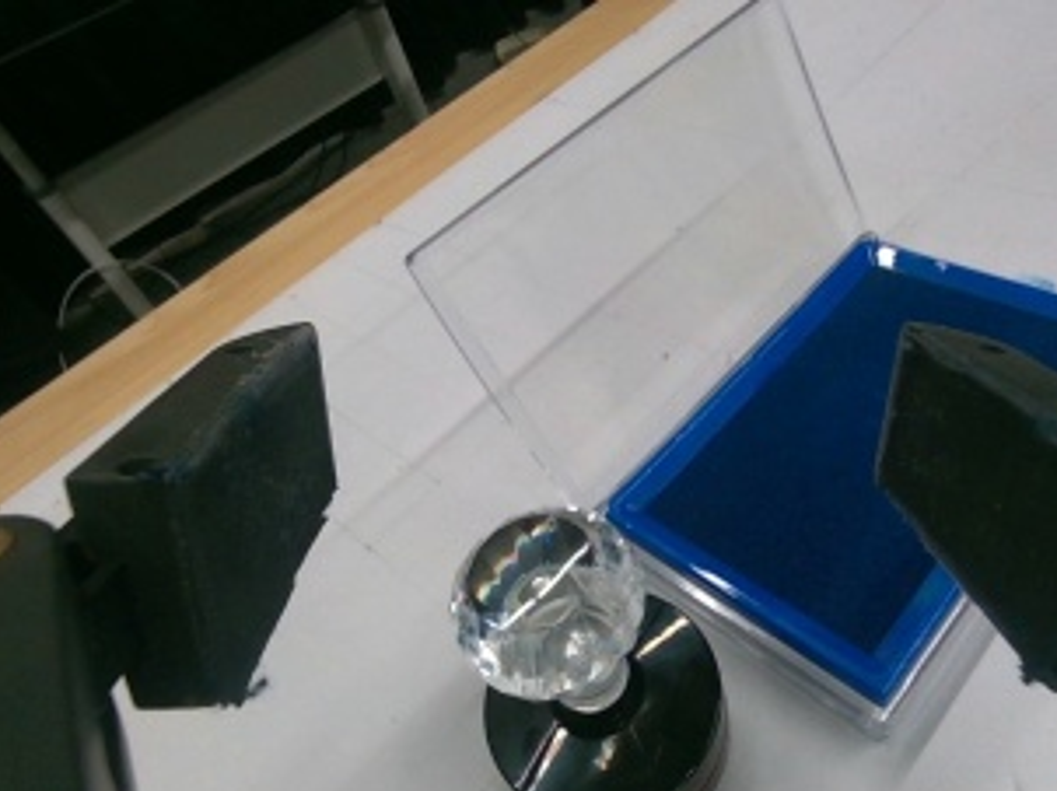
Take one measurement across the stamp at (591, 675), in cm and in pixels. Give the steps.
True size ~ 5.2 cm
Edges: (483, 705), (709, 644)
Apparent size = sqrt((709 - 483)**2 + (705 - 644)**2) = 234 px
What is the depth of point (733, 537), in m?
0.191
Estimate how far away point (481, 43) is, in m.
2.155
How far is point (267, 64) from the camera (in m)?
1.536
